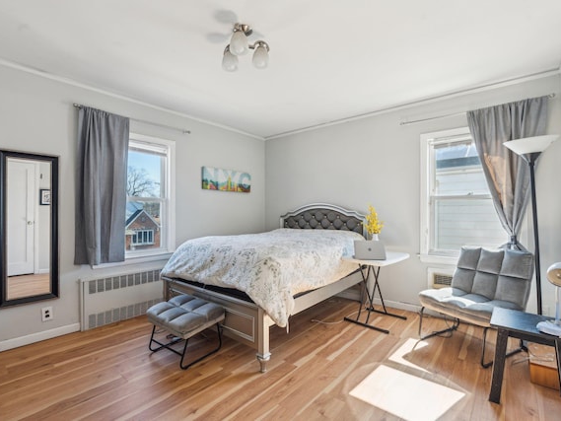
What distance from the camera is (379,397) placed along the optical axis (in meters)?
1.95

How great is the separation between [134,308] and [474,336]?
3.68m

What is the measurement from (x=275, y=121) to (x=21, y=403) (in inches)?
155

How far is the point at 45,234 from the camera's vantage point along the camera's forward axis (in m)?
2.72

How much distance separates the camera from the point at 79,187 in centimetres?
293

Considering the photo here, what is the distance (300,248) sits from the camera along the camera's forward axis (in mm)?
2718

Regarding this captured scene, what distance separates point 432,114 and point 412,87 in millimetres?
549

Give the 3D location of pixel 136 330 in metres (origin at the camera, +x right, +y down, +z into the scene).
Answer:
(-1.53, 1.27, 2.96)

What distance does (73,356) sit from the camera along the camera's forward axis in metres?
2.41

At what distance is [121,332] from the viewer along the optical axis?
2905 mm

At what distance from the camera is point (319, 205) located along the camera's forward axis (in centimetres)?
438

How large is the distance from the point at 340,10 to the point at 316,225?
2.92m

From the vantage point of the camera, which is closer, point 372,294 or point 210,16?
point 210,16

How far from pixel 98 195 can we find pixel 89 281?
0.92m

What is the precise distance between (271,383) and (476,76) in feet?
11.2

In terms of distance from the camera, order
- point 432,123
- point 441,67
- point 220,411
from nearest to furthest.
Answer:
point 220,411 < point 441,67 < point 432,123

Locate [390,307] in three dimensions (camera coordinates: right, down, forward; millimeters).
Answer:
(1433, 1258, 3768)

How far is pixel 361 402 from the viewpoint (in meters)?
1.90

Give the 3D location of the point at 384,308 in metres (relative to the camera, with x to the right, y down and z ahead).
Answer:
(1.22, 1.15, 3.41)

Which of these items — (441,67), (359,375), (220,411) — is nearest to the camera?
(220,411)

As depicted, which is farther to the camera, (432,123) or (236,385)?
(432,123)

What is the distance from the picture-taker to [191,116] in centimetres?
398

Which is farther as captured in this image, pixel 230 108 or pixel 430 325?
pixel 230 108
